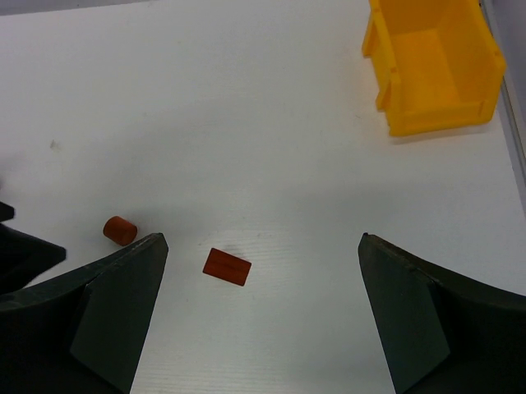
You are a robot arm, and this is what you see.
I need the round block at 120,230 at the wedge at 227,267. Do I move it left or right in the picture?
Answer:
right
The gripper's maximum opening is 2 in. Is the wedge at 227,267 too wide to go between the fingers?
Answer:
no
